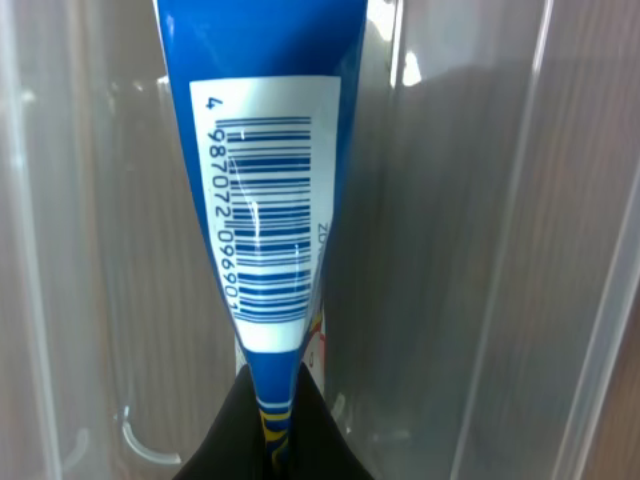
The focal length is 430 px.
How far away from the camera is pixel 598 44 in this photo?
0.677 feet

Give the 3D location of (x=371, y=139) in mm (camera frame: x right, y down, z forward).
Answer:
(20, -41, 179)

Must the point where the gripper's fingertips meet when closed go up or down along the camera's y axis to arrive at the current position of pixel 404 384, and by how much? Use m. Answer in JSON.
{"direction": "down", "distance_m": 0.039}

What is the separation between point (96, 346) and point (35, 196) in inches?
2.43

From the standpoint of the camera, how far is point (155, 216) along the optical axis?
15.5 centimetres

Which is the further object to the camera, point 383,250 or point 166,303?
point 383,250

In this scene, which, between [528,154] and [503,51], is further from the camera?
[528,154]

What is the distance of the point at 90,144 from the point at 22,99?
0.95 inches

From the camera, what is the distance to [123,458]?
0.180 m

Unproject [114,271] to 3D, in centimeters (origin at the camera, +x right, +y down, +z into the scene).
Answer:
(-7.8, 1.2, 15.5)

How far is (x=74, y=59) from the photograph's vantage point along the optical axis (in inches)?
5.18

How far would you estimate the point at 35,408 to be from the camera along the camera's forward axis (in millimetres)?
159

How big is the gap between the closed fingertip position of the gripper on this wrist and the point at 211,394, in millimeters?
104

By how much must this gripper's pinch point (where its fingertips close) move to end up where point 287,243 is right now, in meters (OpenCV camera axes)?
(0.005, -0.034, -0.028)

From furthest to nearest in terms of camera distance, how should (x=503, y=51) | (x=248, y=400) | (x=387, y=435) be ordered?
(x=387, y=435) > (x=503, y=51) > (x=248, y=400)

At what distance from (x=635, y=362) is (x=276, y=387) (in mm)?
302

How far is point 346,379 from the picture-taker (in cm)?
21.0

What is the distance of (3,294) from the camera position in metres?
0.143

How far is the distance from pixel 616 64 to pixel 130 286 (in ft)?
0.779

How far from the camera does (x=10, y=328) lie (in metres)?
0.147

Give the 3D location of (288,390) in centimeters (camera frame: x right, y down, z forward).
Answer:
(-0.5, 2.4, 7.0)

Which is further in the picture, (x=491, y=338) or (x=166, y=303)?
(x=491, y=338)

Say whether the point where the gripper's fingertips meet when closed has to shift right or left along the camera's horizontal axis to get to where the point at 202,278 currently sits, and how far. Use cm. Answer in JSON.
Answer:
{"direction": "left", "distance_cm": 3.7}

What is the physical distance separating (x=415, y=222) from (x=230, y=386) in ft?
0.360

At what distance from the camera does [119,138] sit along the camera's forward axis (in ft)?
0.470

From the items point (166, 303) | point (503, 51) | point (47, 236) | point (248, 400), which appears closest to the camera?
point (248, 400)
